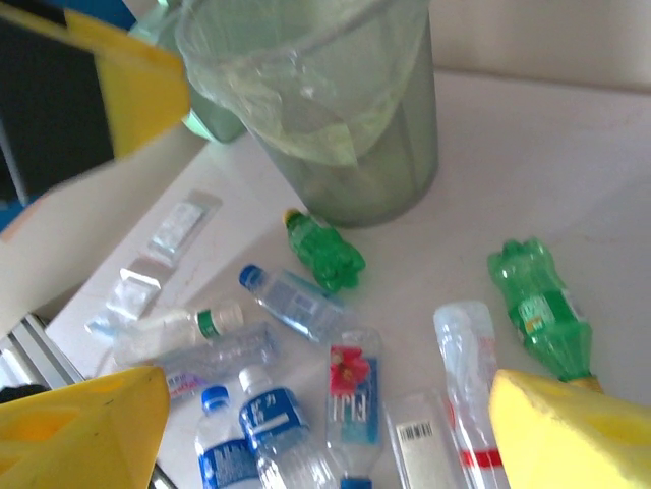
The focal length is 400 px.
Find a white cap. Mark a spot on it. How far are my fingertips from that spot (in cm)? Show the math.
Where the fingertips would meet: at (329, 387), depth ≈ 9.4 cm
White cap: at (254, 374), depth ≈ 44.2 cm
Ahead = object depth - fingertip depth = 44.2 - 9.4 = 34.8 cm
Right of the fingertips ≈ -7.7 cm
Down from the fingertips ≈ 11.0 cm
Distance = sqrt(ahead^2 + right^2 + down^2) = sqrt(34.8^2 + (-7.7)^2 + 11.0^2) = 37.3 cm
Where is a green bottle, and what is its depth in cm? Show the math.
Location: (333, 260)
Opposite edges: (305, 264), (337, 232)
Size in pixels = sqrt((337 - 305)^2 + (264 - 232)^2) = 45 px
Physical size ≈ 5.5 cm
Depth = focal length * physical size / size in pixels = 400 * 5.5 / 45 = 48.9 cm
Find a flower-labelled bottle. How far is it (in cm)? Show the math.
Location: (353, 386)
Opposite edges: (327, 408), (379, 408)
Size in pixels = 379 - 327 = 52 px
Physical size ≈ 5.1 cm
Depth = focal length * physical size / size in pixels = 400 * 5.1 / 52 = 39.2 cm
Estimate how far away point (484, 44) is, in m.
0.61
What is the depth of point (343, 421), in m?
0.37
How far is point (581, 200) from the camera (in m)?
0.47
